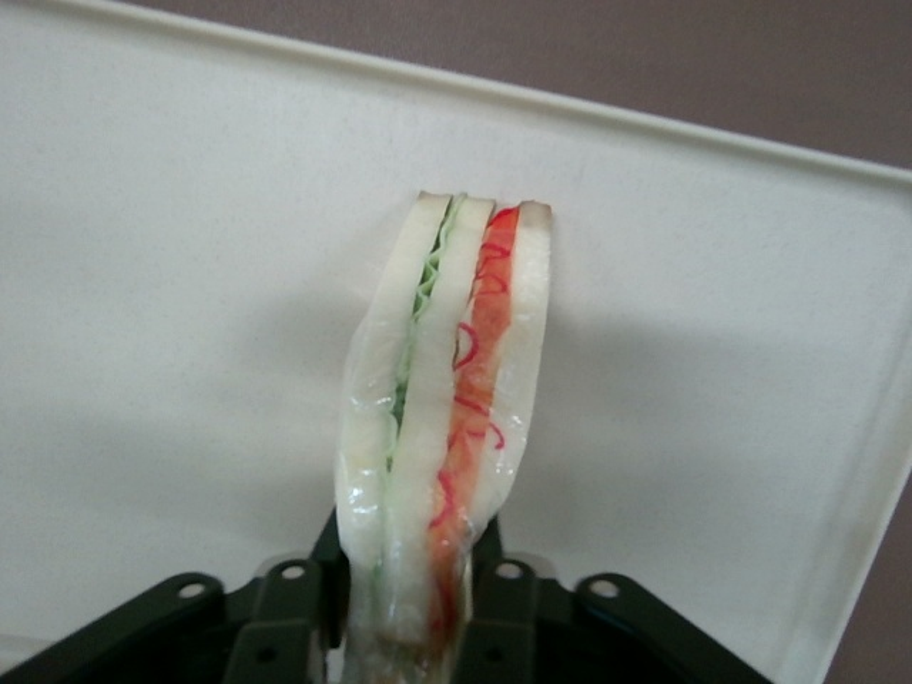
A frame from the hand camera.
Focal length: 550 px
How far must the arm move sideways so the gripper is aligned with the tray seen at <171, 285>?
0.092 meters to the left.
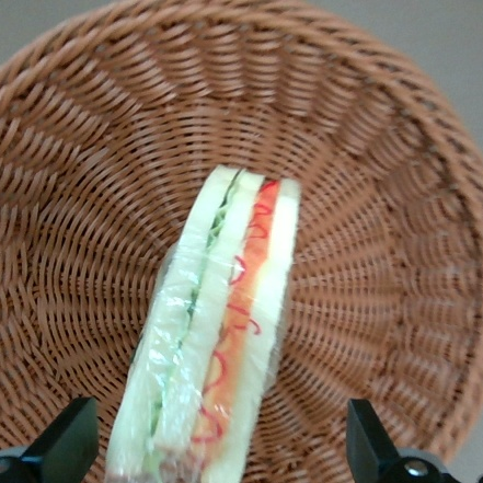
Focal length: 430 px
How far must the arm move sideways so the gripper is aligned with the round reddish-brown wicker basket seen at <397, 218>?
0.093 meters to the right.
